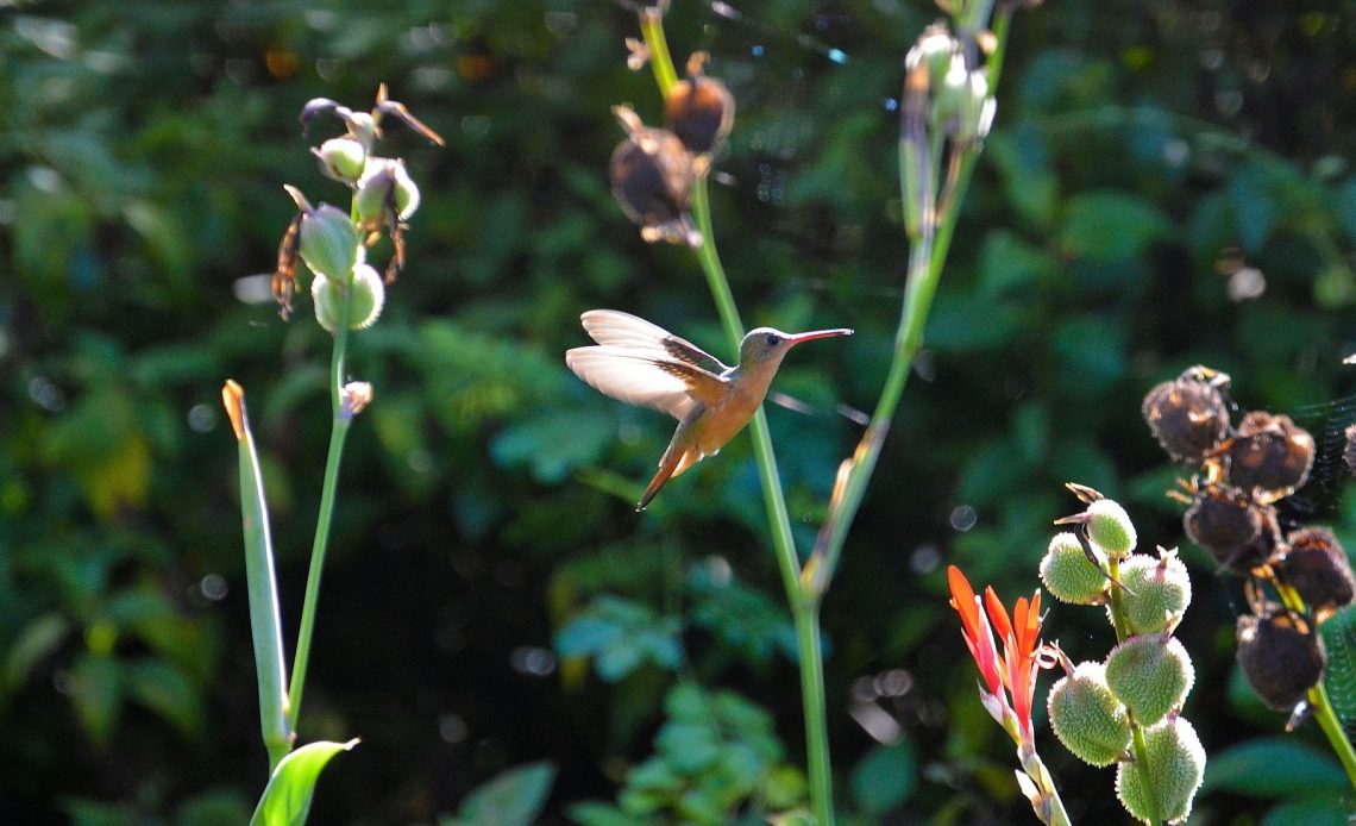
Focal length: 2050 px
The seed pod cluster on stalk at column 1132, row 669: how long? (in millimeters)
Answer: 84 millimetres
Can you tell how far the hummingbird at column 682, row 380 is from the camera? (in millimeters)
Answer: 684 millimetres
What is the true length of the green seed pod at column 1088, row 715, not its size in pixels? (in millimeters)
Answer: 25 millimetres
